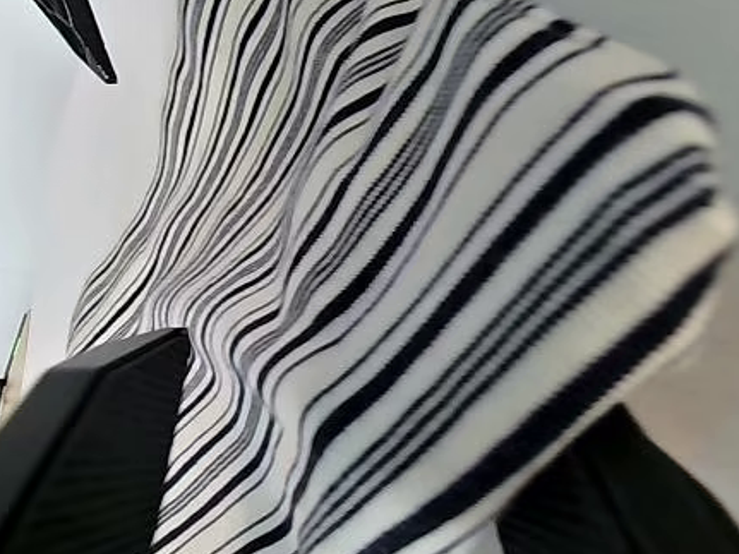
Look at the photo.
The picture puts the spot at (x=45, y=453) at a depth of 5.7 centimetres.
The distance from the camera to the spot at (x=276, y=38) is 18.7 centimetres.
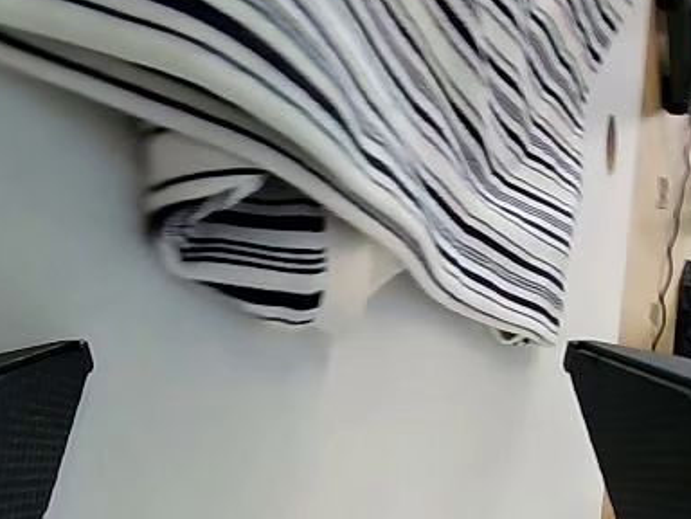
The picture puts the spot at (x=679, y=76) at a depth of 72.0 centimetres.
The distance from the camera to the spot at (x=513, y=364) is 30.8 centimetres.
